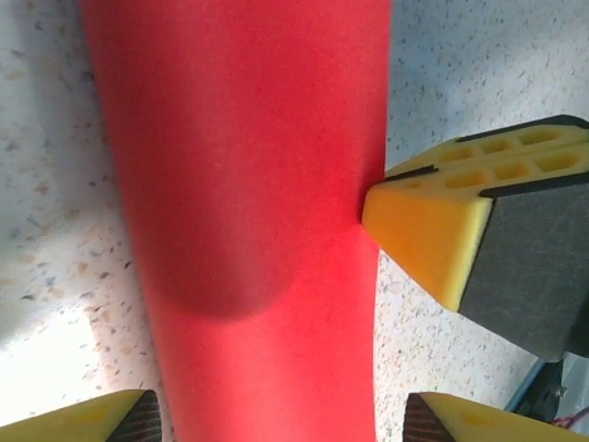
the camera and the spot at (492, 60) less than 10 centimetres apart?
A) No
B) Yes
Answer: A
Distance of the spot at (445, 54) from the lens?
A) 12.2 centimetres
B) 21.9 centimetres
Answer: B
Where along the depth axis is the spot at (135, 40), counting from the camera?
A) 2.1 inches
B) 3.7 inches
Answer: B
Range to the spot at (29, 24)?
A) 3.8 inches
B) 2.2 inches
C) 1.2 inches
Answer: A
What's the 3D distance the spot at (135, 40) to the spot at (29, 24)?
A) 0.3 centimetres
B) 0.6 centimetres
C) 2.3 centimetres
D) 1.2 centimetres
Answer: C
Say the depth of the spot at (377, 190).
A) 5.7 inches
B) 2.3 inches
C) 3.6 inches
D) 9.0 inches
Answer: A
